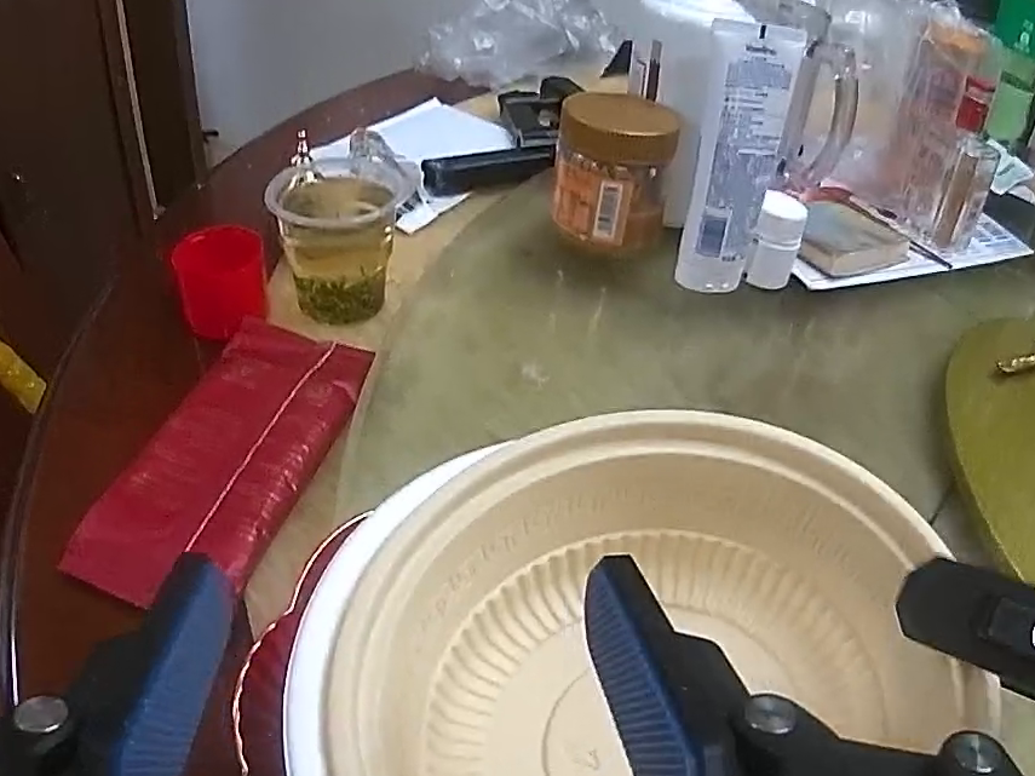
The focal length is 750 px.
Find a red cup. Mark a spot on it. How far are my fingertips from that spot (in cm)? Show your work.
Where the fingertips would meet: at (406, 568), depth ≈ 13.1 cm
Red cup: at (217, 277), depth ≈ 39.3 cm
Ahead = object depth - fingertip depth = 39.3 - 13.1 = 26.2 cm
Right of the fingertips ≈ -10.3 cm
Down from the fingertips ≈ -8.7 cm
Straight-line distance = √(ahead² + right² + down²) = √(26.2² + (-10.3)² + (-8.7)²) = 29.5 cm
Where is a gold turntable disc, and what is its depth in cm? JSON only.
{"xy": [1019, 437], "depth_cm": 32.0}
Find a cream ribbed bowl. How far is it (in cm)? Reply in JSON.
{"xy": [656, 523], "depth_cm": 18.9}
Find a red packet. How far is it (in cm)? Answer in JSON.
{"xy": [220, 473], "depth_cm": 31.8}
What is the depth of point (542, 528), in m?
0.185
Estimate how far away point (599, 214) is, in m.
0.403
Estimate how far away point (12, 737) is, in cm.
7.2
